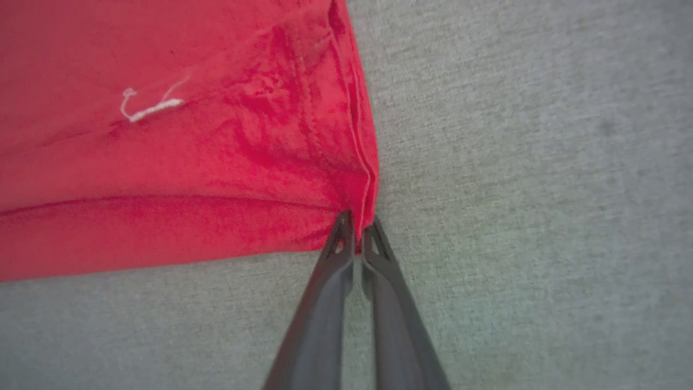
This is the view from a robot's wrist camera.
(1) Which is nearer in depth, the spot at (639,226) or the spot at (172,47)?
a: the spot at (172,47) b: the spot at (639,226)
Solution: b
(2) If I'm looking through this camera, how far away is the spot at (259,123)?
a: 20.1 cm b: 9.8 cm
Solution: b
(3) the spot at (534,373) further than 17 cm from cam
a: Yes b: No
Solution: b
(4) Distance from camera to the spot at (162,35): does it exceed 20 cm?
a: No b: Yes
Solution: a
(5) What distance separates the spot at (192,17) from the camera?
a: 20.8 cm b: 4.8 cm c: 2.3 cm d: 10.0 cm
Solution: d
